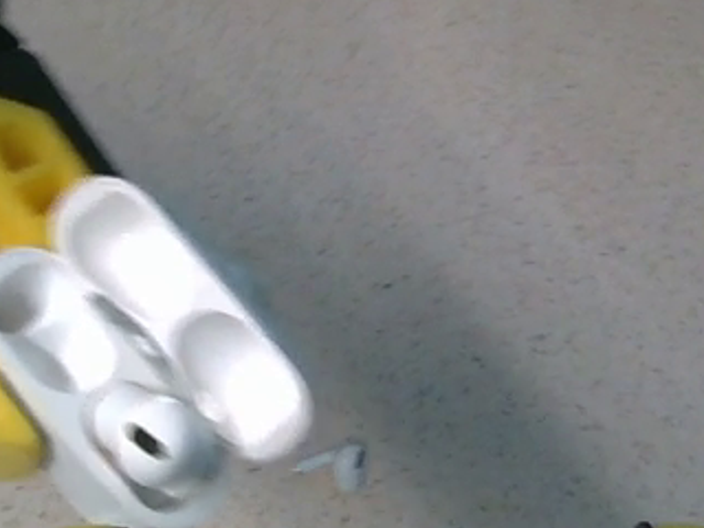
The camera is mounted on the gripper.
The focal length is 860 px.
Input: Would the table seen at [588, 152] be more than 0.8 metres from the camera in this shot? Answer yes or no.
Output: No.
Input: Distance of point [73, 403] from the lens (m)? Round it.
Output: Depth: 0.15 metres.
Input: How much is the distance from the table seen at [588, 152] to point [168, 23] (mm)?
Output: Roughly 290 millimetres.
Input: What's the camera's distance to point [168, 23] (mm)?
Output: Maybe 577 millimetres.
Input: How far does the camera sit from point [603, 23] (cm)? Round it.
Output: 63 centimetres, roughly.
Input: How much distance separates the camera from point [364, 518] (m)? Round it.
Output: About 0.39 metres.
